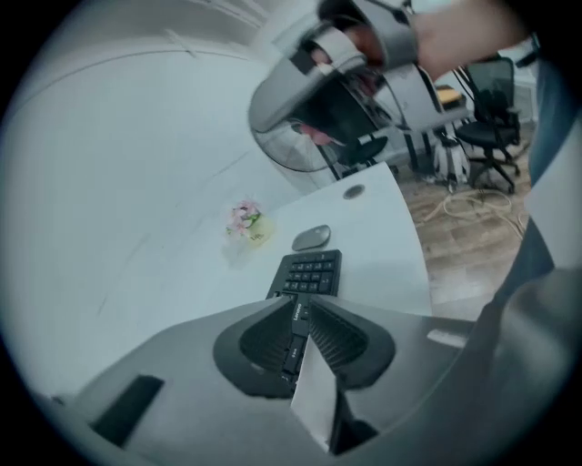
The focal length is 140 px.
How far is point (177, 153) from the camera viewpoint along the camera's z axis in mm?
422

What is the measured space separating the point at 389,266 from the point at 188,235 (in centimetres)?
58.1

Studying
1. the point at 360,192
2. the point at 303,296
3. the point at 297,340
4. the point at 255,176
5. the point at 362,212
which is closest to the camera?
the point at 297,340

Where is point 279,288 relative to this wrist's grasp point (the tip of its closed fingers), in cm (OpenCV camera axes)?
(-3.5, 5.5, 14.2)

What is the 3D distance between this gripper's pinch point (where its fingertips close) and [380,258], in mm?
152

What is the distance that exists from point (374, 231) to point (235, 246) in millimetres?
521

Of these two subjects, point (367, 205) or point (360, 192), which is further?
point (360, 192)

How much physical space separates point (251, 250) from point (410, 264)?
474 mm

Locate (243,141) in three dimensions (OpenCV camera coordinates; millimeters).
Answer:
(-301, -539, 705)

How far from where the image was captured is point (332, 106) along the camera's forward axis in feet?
0.316

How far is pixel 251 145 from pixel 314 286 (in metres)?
0.876

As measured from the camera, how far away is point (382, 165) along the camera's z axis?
35.5 centimetres

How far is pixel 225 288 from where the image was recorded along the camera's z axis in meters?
0.413

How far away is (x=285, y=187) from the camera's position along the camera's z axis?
0.919 metres

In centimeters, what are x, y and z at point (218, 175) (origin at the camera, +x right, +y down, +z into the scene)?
(-34.7, -26.2, 56.2)

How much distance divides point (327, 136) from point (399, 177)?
1.866 metres

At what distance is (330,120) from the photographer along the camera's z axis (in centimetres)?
10.7

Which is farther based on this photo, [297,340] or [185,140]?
[185,140]

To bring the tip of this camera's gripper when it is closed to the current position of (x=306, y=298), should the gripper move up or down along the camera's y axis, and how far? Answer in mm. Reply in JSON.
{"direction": "down", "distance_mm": 52}

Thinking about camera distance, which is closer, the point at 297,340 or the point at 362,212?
the point at 297,340

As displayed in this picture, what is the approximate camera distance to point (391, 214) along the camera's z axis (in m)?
0.230

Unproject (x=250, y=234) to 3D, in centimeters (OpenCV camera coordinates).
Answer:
(-15.0, 0.9, 46.3)

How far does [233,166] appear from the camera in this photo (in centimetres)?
62.9

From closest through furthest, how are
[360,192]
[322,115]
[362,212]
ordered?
1. [322,115]
2. [362,212]
3. [360,192]

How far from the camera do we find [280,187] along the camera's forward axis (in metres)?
0.876

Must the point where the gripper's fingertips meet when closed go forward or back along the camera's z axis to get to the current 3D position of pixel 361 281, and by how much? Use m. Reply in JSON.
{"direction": "forward", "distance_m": 0.077}

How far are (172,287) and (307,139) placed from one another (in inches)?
45.43
